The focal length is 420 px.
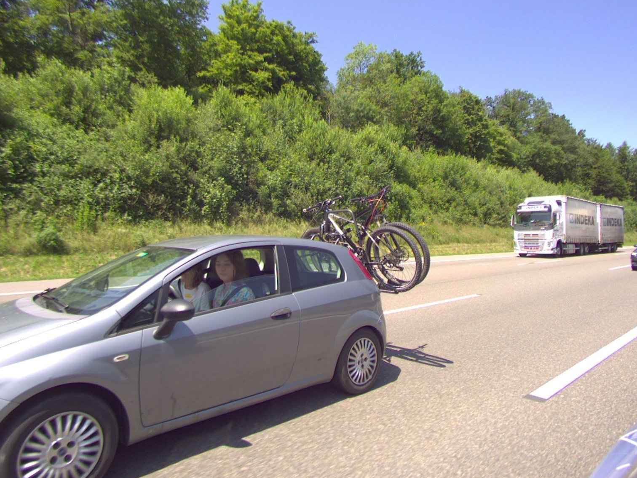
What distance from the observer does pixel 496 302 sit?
364 inches

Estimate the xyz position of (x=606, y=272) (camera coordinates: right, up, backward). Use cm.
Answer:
(1102, -122, -1666)

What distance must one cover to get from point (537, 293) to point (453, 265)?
9.34 m

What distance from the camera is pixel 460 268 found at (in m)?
18.0

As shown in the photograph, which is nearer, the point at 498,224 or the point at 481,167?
the point at 498,224

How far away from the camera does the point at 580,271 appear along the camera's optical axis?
55.4 feet

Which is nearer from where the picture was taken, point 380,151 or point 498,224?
point 380,151

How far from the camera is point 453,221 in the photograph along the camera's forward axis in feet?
134

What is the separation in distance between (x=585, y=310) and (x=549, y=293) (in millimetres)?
2547

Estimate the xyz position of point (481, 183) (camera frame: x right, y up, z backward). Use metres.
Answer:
(19.26, 6.30, -50.64)

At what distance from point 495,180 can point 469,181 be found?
7.73 metres

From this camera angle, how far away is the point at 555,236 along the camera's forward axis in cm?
2736

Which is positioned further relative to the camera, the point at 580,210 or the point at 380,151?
the point at 380,151

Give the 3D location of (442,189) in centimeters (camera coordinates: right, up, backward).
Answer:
(1264, 497, -4373)

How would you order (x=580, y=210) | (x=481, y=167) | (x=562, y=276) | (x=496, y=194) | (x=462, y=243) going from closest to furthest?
(x=562, y=276) → (x=580, y=210) → (x=462, y=243) → (x=496, y=194) → (x=481, y=167)

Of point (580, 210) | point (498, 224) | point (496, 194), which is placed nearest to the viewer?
point (580, 210)

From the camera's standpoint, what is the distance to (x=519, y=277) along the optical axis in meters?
14.3

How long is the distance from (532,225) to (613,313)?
21.9 metres

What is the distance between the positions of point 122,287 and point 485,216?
1845 inches

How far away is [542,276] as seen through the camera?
1486cm

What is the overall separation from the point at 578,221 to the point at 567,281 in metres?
19.9

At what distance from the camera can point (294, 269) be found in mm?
3844

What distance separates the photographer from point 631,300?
951 centimetres
